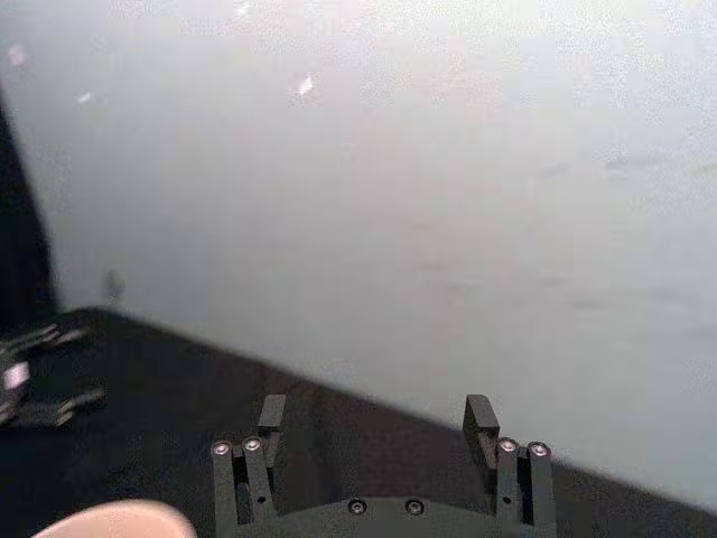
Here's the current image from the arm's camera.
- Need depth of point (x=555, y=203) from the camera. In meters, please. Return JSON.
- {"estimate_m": 0.370}
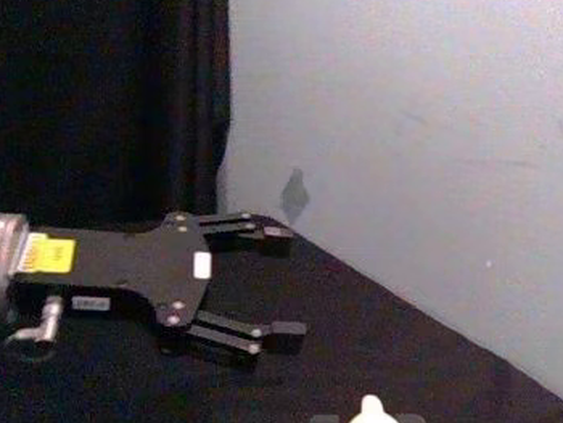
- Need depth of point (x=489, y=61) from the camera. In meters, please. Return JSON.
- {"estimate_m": 0.520}
